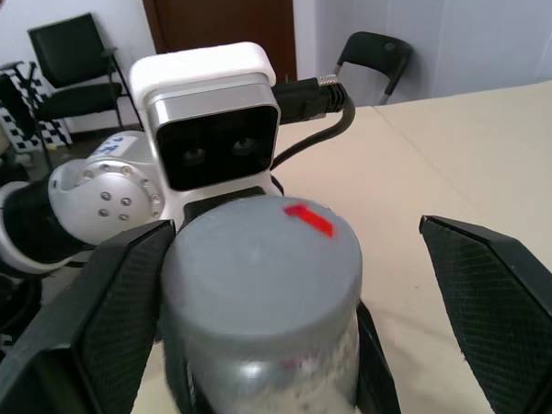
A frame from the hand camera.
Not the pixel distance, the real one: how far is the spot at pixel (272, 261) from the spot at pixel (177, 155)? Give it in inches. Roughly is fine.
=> Somewhere around 2 inches.
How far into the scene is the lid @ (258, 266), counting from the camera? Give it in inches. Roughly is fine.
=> Looks like 3 inches.
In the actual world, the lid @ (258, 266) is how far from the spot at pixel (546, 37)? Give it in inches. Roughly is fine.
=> Best guess: 34 inches.
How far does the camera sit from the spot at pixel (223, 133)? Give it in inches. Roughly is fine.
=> I'd say 5 inches.
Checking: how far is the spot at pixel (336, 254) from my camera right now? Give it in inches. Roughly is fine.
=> About 3 inches from the camera.
